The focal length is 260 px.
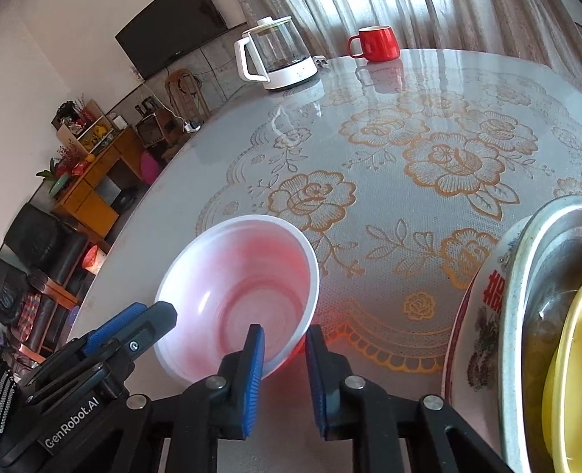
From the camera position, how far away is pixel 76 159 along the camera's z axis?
202.5cm

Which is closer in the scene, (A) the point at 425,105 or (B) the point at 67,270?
(A) the point at 425,105

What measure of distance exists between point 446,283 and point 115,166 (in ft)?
10.402

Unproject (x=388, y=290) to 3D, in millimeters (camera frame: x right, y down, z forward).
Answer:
(66, 35, 165)

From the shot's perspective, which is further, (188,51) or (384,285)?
(188,51)

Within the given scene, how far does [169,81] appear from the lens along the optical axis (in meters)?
1.831

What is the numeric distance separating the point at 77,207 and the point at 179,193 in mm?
2399

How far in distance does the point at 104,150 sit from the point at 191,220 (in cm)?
275.7

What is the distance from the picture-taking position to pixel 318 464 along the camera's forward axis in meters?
0.106

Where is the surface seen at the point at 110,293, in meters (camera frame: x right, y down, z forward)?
(-0.246, 0.072, 0.287)

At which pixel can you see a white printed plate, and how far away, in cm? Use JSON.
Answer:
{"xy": [482, 327], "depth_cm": 9.2}

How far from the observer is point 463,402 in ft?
0.248

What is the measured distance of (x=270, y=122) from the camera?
1.375 ft

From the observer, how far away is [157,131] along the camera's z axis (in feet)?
7.241

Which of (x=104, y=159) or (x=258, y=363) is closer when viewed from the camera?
(x=258, y=363)

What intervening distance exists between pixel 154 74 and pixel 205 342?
2.528m

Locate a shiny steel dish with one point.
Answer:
[519,306]

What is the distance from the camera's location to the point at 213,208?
0.306m

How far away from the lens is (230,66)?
5.598 feet
